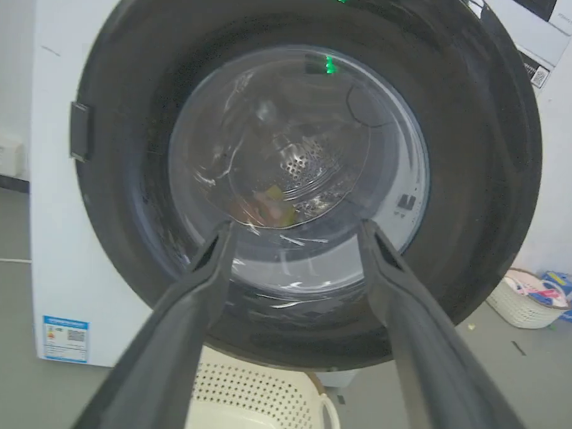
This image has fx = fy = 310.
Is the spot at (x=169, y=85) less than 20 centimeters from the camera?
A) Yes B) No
B

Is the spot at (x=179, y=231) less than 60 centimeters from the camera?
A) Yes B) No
A

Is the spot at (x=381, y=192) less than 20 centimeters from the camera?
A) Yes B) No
B

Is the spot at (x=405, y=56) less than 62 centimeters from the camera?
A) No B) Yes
B

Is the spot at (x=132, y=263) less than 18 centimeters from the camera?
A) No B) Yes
A

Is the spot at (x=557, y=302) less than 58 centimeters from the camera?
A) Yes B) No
B

